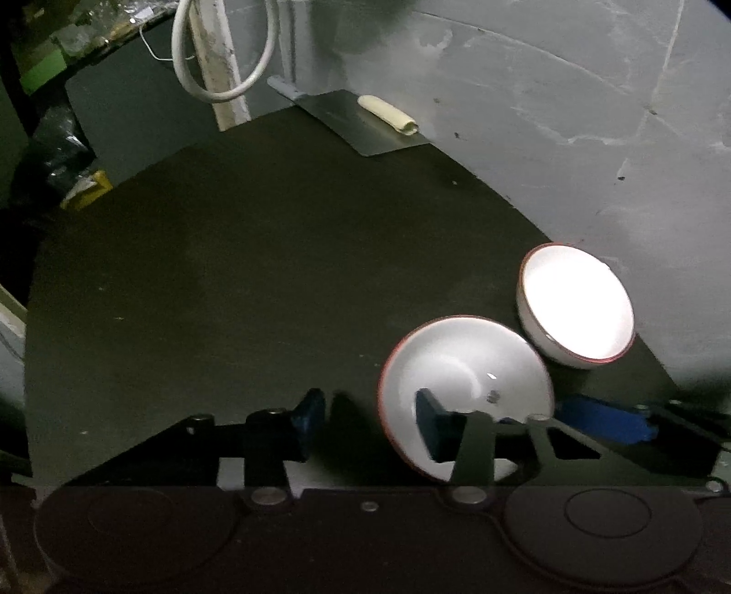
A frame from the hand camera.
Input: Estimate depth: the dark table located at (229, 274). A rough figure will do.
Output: roughly 0.24 metres
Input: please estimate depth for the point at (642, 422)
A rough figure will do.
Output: roughly 0.12 metres
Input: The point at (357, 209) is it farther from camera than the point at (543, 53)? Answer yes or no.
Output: yes
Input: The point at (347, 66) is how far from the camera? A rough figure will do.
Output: roughly 0.37 metres
